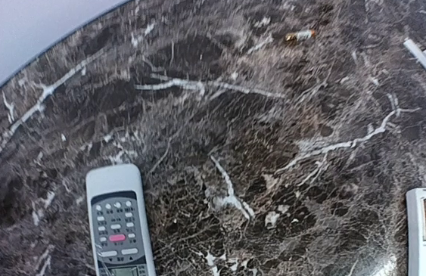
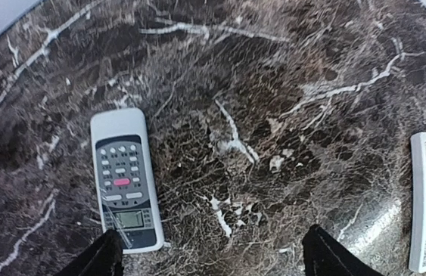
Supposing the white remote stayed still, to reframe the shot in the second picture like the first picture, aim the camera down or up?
up
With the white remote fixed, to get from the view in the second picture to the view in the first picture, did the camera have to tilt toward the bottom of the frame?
no
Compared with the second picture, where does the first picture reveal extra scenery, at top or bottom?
top
